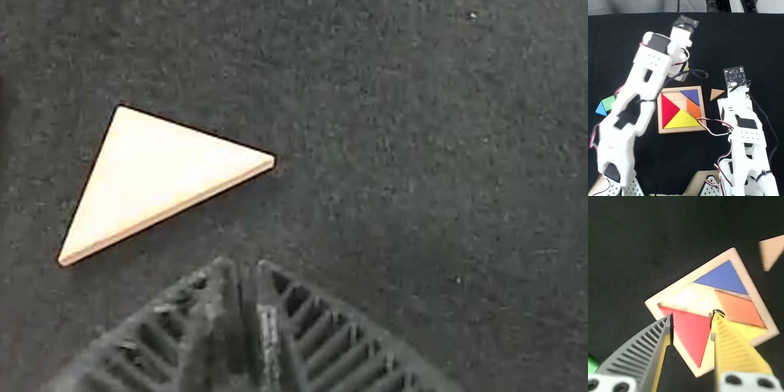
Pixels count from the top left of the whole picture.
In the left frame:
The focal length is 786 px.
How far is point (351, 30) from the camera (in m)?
0.19
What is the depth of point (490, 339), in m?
0.18
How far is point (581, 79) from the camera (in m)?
0.20
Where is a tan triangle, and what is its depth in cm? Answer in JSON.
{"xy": [163, 179], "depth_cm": 16.6}
